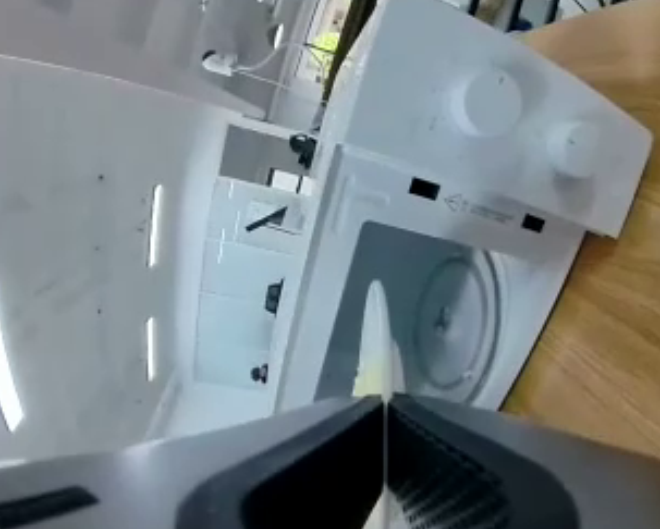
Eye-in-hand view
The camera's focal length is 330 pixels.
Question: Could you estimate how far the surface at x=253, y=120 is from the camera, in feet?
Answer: ~16.5 feet.

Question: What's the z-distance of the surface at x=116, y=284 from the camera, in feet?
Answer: ~15.3 feet.

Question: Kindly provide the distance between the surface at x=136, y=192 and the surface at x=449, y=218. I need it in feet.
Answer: ~17.5 feet.

